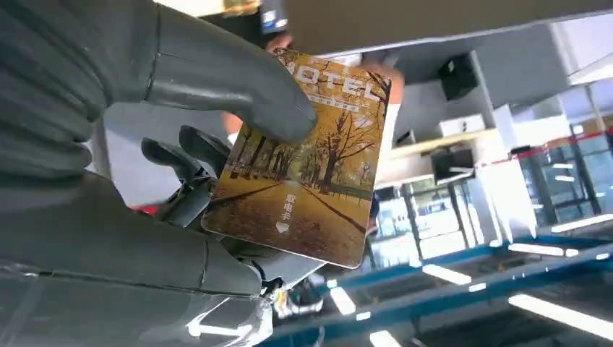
Along the camera's viewing axis, the spot at pixel (385, 25) is 29.1 centimetres out.
The distance between the lens and the spot at pixel (300, 47) is 27.8 centimetres.
A straight line from the spot at pixel (415, 33) to the spot at pixel (375, 28) would be 3.7 centimetres long.
In camera coordinates, the spot at pixel (415, 33) has a depth of 28.9 centimetres.
